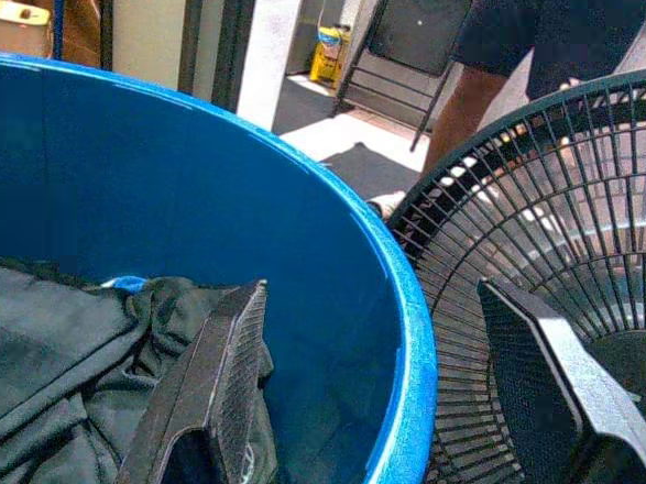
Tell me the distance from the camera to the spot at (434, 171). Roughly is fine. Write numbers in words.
Twenty-eight centimetres
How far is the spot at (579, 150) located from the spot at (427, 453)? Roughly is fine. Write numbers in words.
Nineteen centimetres
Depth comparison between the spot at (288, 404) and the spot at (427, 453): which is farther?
The spot at (288, 404)
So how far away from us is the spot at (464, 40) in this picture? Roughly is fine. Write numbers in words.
One hundred five centimetres
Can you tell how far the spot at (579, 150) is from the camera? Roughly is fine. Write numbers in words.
Twenty-four centimetres
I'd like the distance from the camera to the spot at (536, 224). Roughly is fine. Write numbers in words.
Twenty-five centimetres
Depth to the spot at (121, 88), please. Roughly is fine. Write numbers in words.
Twenty-seven centimetres
